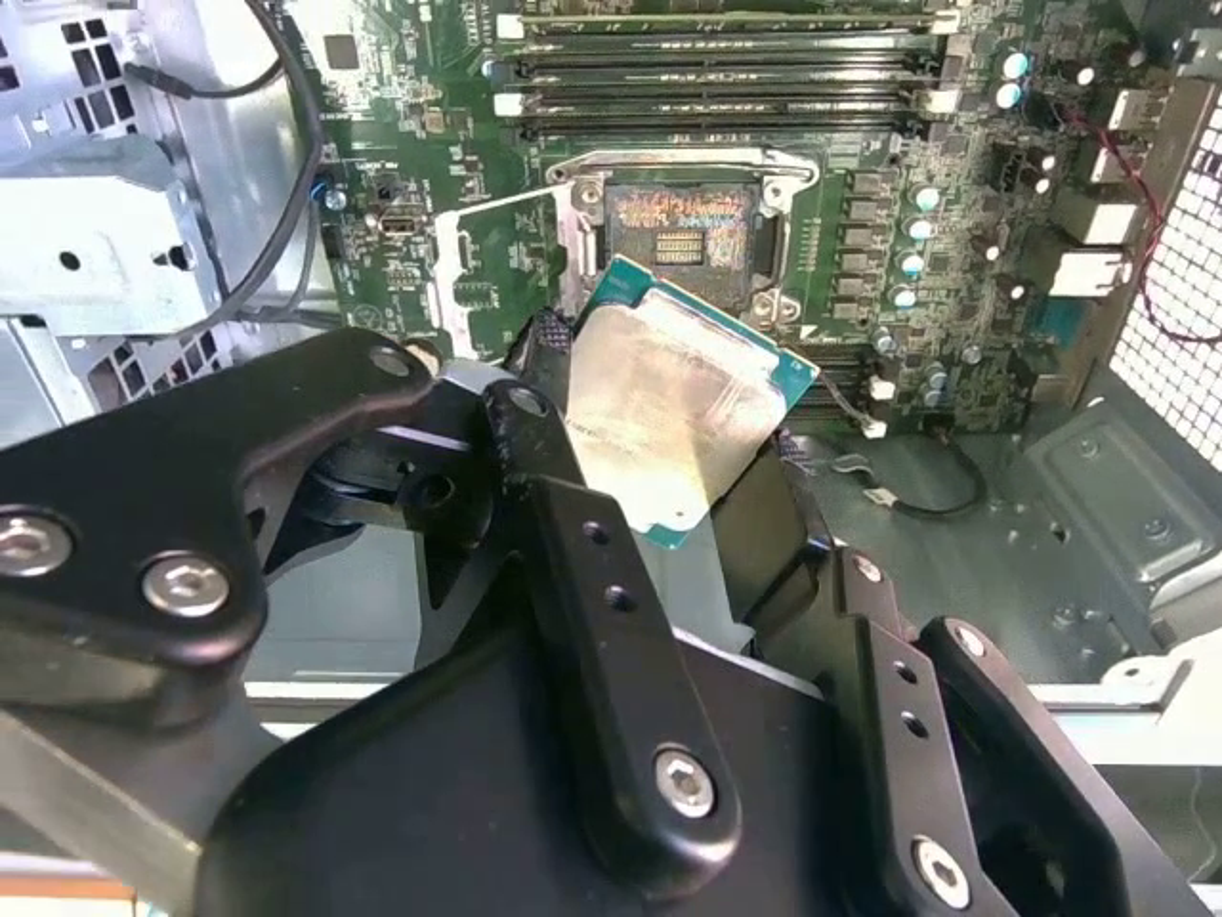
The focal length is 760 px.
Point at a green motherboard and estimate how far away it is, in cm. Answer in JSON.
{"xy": [884, 180], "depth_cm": 28.4}
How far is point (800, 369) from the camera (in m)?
0.141
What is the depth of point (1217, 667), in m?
0.222
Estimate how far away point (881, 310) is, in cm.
31.6
